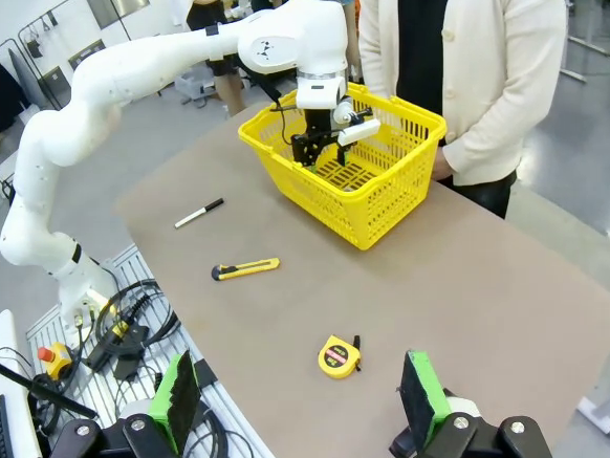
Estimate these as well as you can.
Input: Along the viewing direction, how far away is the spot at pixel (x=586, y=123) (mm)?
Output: 2081 mm.
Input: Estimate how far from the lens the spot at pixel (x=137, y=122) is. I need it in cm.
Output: 350.9 cm.
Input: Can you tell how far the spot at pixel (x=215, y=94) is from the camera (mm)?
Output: 3393 mm.
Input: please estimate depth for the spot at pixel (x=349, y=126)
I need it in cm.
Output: 62.5 cm.
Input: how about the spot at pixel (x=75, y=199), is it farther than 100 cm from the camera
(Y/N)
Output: Y.
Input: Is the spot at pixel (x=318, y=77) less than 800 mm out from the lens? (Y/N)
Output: Y.
